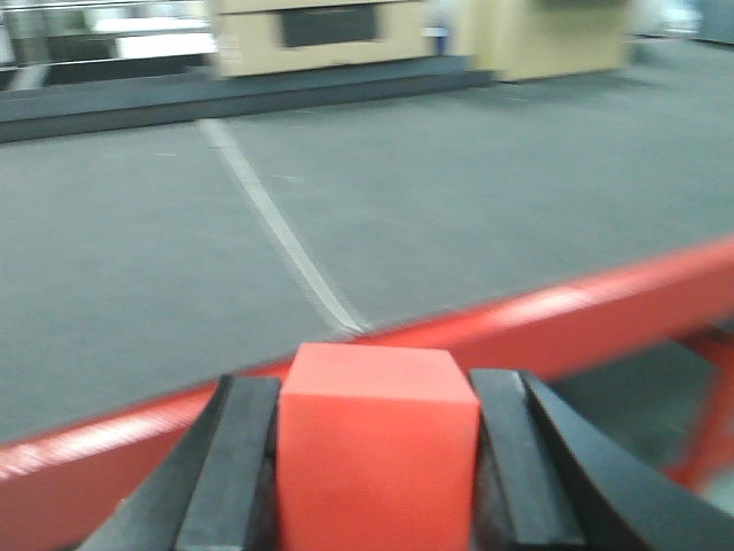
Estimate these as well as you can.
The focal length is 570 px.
Can you tell if the spot at column 512, row 455 is closer to the camera than the spot at column 362, row 147?
A) No
B) Yes
B) Yes
Which lies at the greater depth: the spot at column 560, row 274 or the spot at column 315, row 339?
A) the spot at column 560, row 274
B) the spot at column 315, row 339
A) the spot at column 560, row 274
What's the camera depth reading for the spot at column 223, row 304?
A) 2.88 m
B) 0.62 m
C) 6.24 m
D) 1.33 m
B) 0.62 m
Let me know the depth of the spot at column 639, row 223.
A) 1.19 m
B) 0.32 m
C) 0.50 m
D) 0.77 m
D) 0.77 m
What depth does the camera see the spot at column 615, row 316 at?
A) 0.63 m
B) 2.20 m
C) 1.17 m
A) 0.63 m
How far apart, point to point, are the spot at column 362, row 147 and the spot at column 560, row 274?
A) 0.23 m
B) 0.51 m
B) 0.51 m
